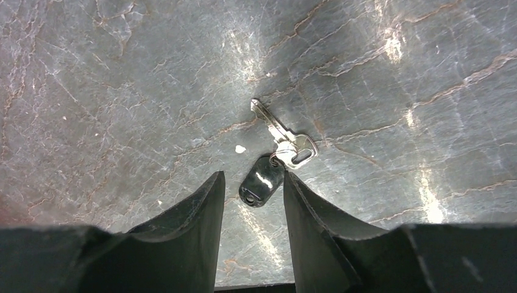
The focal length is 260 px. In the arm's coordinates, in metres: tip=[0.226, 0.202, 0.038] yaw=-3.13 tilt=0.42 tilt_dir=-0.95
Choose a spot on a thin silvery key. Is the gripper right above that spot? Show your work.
Thin silvery key: pixel (297, 149)
Spot straight below the gripper: (264, 152)
Offset right in the image ≈ 0.021 m
Offset up in the image ≈ 0.005 m
Image right, in the arm's axes = (cos(yaw), sin(yaw)) = (cos(-3.13), sin(-3.13)) = (-1.000, -0.012)
Image up, in the arm's axes = (-sin(yaw), cos(yaw)) = (0.012, -1.000)
Move = offset right × image right + offset up × image up = 0.021 × (-1.000, -0.012) + 0.005 × (0.012, -1.000) = (-0.021, -0.005) m
Target = tip + move = (0.226, 0.202) + (-0.021, -0.005) = (0.205, 0.197) m
Distance to move = √((-0.021)² + (-0.005)²) = 0.022 m
Lined up (within 0.02 m)? 0.022 ≥ 0.02, so no
